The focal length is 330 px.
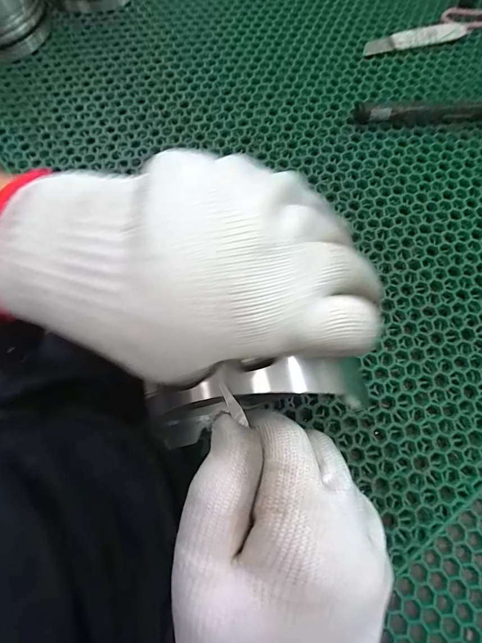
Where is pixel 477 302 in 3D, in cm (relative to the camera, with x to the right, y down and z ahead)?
(18.5, -1.5, 25.5)

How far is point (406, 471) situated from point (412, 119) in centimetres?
30.6

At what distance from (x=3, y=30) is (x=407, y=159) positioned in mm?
401

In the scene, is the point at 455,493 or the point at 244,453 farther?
the point at 455,493

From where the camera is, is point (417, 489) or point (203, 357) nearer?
point (203, 357)

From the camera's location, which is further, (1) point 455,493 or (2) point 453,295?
(2) point 453,295

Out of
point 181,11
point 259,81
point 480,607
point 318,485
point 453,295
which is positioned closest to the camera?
point 318,485

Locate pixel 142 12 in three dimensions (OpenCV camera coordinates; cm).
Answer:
(-10.7, -33.6, 35.6)

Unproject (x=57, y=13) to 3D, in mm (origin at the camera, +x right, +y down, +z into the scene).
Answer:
(-196, -329, 349)

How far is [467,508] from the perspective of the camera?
0.709 ft

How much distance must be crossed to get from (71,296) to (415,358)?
9.18 inches

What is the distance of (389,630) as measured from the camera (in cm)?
19.8

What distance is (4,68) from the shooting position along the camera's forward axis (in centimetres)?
32.7

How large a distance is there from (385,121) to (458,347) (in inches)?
8.49

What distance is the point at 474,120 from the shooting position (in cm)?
30.5

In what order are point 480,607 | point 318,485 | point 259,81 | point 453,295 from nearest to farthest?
point 318,485, point 480,607, point 453,295, point 259,81

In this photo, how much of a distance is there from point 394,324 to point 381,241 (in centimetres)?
7.1

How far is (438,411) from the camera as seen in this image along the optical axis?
231 millimetres

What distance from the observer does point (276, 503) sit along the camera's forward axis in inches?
4.28

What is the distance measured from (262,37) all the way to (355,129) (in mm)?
152

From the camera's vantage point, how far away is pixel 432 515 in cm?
21.3

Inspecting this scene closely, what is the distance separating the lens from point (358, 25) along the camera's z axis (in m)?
0.35

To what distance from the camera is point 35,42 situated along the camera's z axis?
1.098ft
